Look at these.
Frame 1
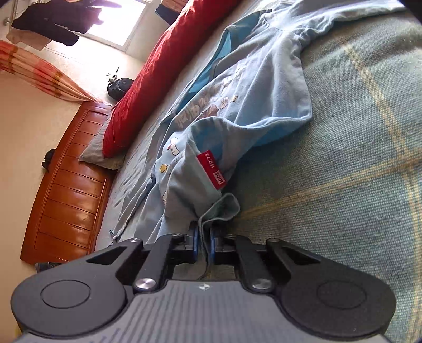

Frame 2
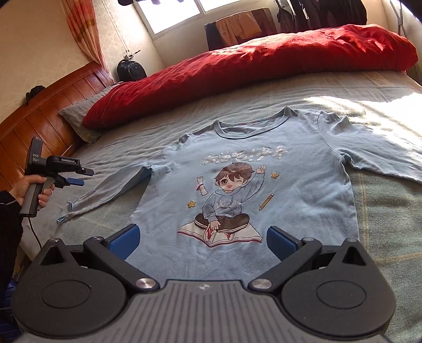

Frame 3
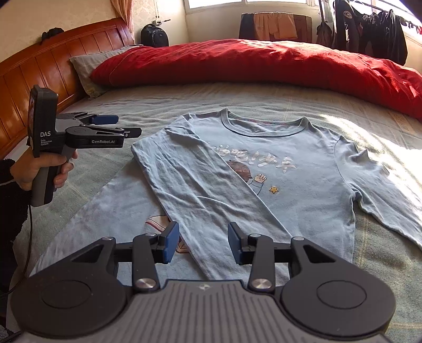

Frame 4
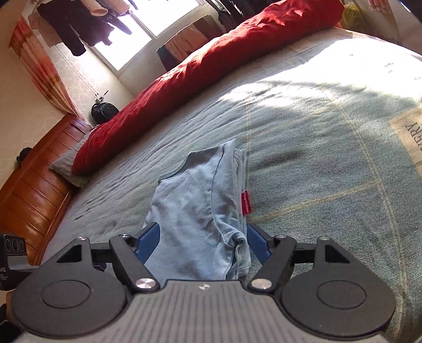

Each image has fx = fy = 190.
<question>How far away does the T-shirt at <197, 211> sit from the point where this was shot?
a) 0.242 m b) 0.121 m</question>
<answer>a)</answer>
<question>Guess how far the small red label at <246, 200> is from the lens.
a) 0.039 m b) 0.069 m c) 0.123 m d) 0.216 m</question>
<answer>d)</answer>
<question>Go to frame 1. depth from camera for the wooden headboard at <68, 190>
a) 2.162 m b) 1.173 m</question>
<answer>b)</answer>
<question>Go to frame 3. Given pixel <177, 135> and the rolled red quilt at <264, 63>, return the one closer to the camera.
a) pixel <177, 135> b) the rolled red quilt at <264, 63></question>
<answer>a)</answer>
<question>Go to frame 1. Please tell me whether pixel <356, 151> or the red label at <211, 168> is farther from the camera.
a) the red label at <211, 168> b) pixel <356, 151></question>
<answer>a)</answer>
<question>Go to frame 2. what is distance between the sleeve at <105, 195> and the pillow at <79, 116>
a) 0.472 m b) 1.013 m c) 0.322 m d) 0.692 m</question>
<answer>b)</answer>
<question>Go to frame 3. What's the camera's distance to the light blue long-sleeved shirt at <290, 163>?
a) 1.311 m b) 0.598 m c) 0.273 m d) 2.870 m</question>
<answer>c)</answer>
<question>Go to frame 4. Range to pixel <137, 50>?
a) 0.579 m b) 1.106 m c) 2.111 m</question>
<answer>c)</answer>
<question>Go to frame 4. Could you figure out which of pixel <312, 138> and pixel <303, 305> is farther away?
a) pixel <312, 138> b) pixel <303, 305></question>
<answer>a)</answer>
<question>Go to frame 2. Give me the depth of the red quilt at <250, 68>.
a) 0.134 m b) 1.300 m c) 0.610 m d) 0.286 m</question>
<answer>c)</answer>
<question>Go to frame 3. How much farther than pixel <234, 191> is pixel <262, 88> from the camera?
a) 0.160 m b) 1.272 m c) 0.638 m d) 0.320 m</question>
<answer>d)</answer>
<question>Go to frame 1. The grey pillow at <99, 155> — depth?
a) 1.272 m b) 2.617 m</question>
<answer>a)</answer>
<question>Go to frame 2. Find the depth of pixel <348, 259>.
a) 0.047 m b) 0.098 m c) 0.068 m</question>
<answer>c)</answer>
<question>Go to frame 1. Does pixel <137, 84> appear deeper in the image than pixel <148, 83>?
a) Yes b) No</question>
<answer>a)</answer>
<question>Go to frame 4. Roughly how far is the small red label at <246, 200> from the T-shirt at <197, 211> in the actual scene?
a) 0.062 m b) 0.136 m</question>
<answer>a)</answer>
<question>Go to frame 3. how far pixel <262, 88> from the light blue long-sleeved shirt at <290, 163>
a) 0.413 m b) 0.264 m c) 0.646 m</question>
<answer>a)</answer>
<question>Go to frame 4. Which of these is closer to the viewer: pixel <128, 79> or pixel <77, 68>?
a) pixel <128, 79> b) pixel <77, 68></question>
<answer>b)</answer>
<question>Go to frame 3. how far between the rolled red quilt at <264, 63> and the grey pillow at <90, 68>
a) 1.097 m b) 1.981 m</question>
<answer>a)</answer>
